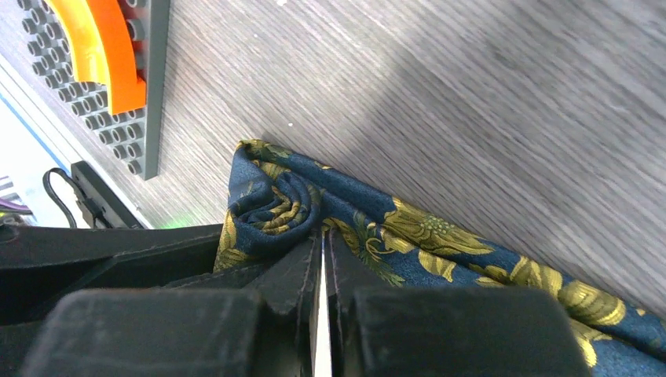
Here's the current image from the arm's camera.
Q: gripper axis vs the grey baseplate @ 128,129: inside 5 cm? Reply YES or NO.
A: NO
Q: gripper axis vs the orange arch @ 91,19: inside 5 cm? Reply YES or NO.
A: NO
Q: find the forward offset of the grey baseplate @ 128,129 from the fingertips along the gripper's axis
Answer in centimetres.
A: 7.6 cm in the pointing direction.
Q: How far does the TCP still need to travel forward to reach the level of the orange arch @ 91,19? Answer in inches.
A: Around 2.7 in forward.
